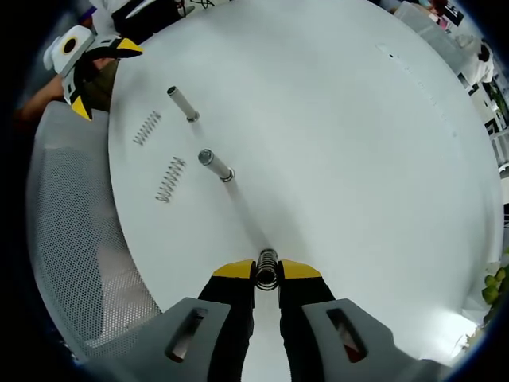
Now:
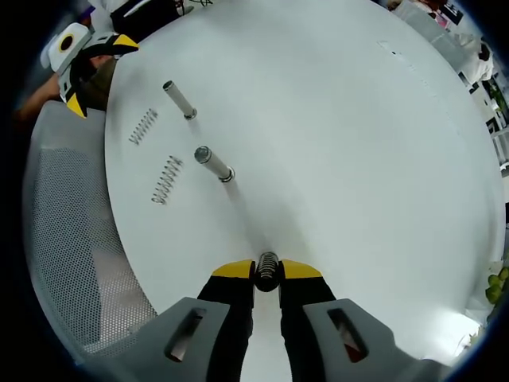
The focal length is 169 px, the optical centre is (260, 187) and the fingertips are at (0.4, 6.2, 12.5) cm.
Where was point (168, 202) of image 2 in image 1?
[171, 201]
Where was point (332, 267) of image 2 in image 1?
[331, 267]
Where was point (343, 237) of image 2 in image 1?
[338, 237]
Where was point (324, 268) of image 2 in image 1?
[322, 268]
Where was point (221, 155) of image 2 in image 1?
[222, 156]
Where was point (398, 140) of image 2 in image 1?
[393, 143]
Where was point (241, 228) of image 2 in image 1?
[241, 227]
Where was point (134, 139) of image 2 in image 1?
[138, 140]
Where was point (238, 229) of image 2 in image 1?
[239, 228]
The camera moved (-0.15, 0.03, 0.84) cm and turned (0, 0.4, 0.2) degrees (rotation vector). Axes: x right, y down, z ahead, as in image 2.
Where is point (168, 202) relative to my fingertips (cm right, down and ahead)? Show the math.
In image 1: (171, 201)
Lens distortion: too large to triangulate
Depth by eye: about 16.2 cm
Right of the camera: about -10.0 cm
Down from the camera: about 1.6 cm
From the fingertips = (right, down, depth) - fingertips = (-10.0, 1.6, 16.2) - (0.4, 6.2, 12.5) = (-10.4, -4.6, 3.7) cm
Between the fingers? no
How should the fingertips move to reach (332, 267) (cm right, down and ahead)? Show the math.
In image 1: (331, 267)
Lens distortion: too large to triangulate
Depth by eye: about 13.7 cm
Right of the camera: about 6.8 cm
Down from the camera: about 7.6 cm
From the fingertips = (right, down, depth) - fingertips = (6.8, 7.6, 13.7) - (0.4, 6.2, 12.5) = (6.4, 1.4, 1.2) cm
Between the fingers? no
